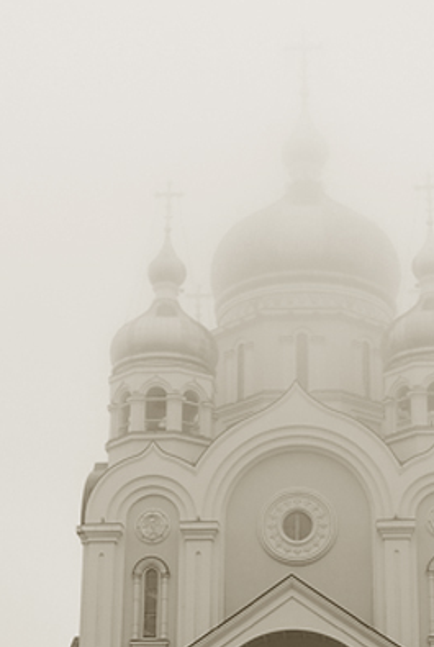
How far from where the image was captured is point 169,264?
2081 inches

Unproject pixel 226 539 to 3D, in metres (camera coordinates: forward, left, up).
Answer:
(45.62, -0.29, -6.73)

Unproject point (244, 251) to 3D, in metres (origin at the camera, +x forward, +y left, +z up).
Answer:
(54.03, -1.02, 2.61)

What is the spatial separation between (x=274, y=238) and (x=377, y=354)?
562 centimetres

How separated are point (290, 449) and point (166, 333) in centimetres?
655

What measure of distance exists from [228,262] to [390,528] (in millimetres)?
14292

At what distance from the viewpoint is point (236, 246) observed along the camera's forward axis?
5447cm

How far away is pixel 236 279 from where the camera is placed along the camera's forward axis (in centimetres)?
5403

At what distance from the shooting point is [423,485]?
45041 millimetres

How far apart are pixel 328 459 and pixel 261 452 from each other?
214 cm

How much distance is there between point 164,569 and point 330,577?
202 inches

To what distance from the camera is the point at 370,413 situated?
51213mm

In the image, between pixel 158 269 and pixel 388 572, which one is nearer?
pixel 388 572

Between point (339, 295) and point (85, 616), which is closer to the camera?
point (85, 616)

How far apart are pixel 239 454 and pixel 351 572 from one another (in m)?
5.06

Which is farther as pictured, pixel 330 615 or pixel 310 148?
pixel 310 148

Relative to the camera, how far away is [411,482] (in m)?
44.9

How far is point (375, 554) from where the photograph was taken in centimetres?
4425

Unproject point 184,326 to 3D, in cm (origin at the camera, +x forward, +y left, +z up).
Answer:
(5024, 110, -12)

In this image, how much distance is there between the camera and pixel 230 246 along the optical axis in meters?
54.9

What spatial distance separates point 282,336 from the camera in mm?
52110
